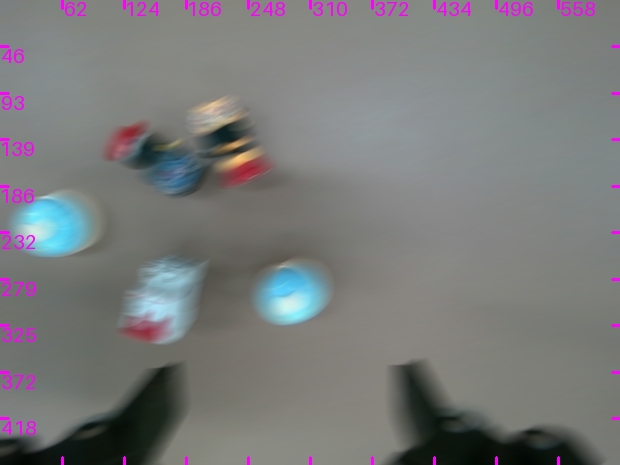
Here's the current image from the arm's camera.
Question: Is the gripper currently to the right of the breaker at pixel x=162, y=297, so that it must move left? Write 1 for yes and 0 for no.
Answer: 1

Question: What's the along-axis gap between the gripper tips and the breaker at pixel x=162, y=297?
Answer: Approx. 6.9 inches.

